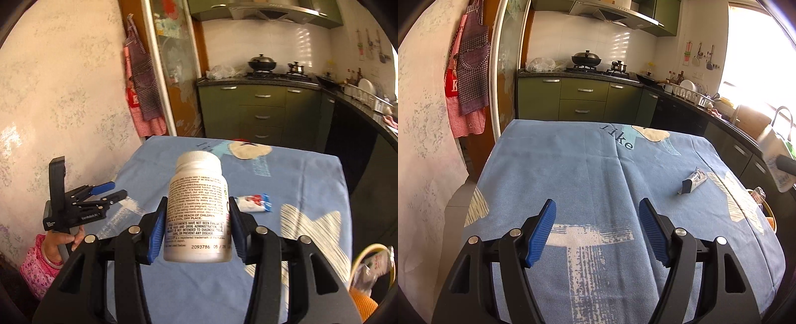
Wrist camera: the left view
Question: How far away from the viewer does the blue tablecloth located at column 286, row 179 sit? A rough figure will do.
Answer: 0.30 meters.

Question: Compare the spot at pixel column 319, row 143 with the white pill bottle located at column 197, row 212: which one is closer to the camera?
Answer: The white pill bottle located at column 197, row 212.

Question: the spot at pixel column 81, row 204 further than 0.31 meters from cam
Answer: No.

